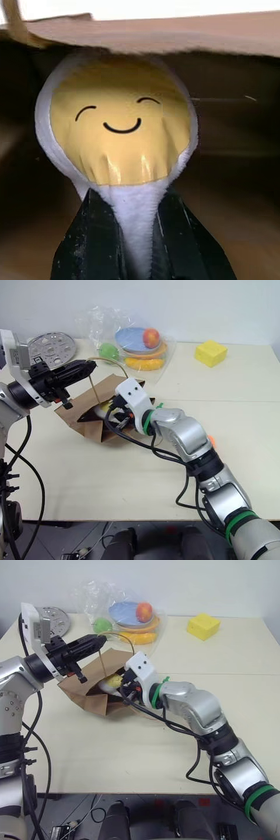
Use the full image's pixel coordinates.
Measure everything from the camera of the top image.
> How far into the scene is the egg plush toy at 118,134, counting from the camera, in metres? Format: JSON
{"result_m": 0.075}
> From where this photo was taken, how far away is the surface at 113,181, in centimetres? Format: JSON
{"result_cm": 7.1}
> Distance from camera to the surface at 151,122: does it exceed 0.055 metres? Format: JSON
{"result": true}
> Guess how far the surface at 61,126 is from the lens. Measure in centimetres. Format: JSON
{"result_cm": 8.5}
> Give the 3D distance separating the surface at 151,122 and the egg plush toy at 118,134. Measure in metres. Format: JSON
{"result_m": 0.009}
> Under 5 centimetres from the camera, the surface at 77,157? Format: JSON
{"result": false}
